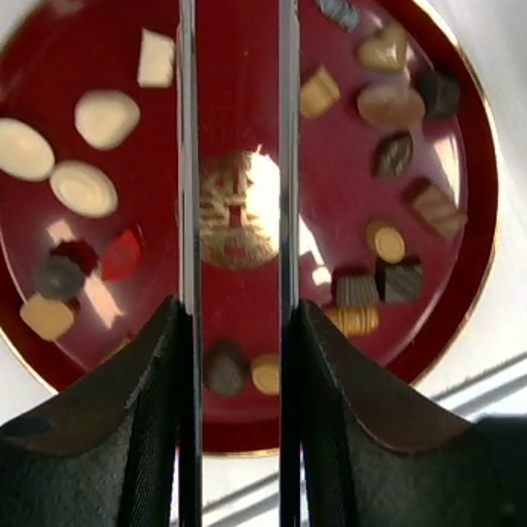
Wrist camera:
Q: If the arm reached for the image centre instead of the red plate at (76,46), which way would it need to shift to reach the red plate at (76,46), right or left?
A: left
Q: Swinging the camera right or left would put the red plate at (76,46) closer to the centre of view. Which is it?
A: left
